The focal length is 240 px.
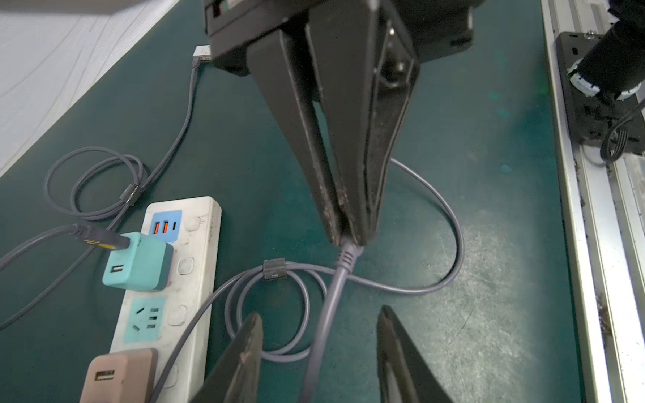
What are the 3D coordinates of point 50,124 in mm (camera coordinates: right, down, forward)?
(-469, -123, 387)

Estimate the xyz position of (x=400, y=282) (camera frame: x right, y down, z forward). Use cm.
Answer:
(7.6, 7.4, 24.8)

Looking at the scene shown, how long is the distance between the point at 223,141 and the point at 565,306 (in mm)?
411

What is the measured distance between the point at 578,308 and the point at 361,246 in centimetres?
25.4

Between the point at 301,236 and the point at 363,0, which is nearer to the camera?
the point at 363,0

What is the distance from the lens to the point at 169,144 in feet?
1.13

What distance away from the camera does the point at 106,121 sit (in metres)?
0.37

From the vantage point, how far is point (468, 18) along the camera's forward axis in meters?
0.09

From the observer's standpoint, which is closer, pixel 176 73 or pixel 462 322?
pixel 462 322

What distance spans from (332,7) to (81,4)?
0.59 meters

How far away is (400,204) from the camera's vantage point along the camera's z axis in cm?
28.2

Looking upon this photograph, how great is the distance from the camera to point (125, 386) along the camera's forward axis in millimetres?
164

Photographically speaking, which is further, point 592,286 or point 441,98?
point 441,98

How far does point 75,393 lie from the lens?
8.74 inches

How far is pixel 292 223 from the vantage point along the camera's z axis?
0.28 metres

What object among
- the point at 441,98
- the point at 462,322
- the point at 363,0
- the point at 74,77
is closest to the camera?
the point at 363,0

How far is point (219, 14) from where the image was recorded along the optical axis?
0.09 m

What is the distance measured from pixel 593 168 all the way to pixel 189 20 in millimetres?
699

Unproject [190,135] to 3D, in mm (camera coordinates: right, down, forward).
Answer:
(-197, -93, 349)

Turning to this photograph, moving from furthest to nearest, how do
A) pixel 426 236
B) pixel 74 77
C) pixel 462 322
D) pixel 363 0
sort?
pixel 74 77 → pixel 426 236 → pixel 462 322 → pixel 363 0

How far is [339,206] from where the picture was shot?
108 millimetres

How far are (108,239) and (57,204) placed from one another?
0.781 ft

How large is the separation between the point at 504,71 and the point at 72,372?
618 millimetres
